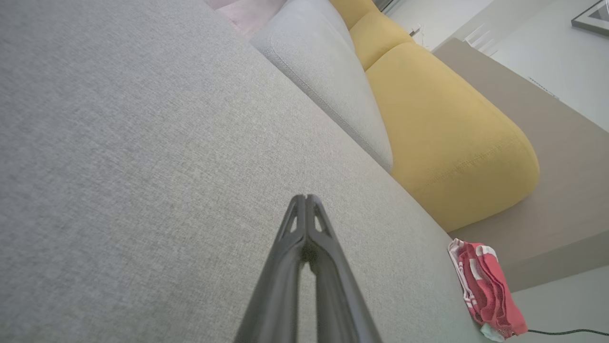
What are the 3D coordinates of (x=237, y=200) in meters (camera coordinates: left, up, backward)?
(0.051, -0.014, -0.177)

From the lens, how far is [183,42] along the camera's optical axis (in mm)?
235

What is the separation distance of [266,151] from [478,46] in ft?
6.733

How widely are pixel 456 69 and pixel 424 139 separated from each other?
0.935m

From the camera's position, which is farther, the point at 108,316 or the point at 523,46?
the point at 523,46

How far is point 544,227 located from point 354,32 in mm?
2209

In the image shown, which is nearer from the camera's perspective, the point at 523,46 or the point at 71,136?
the point at 71,136

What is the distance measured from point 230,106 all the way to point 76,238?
0.161 m

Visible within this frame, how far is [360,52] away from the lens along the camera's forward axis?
1.724m

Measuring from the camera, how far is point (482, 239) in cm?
78.1

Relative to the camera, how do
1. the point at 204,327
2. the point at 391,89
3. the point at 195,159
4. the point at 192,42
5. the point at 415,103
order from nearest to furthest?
the point at 204,327 < the point at 195,159 < the point at 192,42 < the point at 415,103 < the point at 391,89

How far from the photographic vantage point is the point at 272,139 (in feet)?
0.807

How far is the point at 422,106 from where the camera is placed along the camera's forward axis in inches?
35.40

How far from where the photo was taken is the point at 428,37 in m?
1.767

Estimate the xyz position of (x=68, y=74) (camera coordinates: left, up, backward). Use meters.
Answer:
(0.149, 0.068, -0.138)

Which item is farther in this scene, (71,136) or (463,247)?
(463,247)

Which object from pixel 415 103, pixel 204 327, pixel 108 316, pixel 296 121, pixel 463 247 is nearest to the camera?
pixel 108 316

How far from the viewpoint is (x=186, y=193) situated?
15.4 centimetres

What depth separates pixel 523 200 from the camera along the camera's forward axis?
0.753 meters

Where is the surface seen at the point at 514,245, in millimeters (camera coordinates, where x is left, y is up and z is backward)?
(-663, -201, -708)

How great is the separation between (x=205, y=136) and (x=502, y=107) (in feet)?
4.225

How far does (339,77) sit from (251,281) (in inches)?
26.57

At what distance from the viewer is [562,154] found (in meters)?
0.732
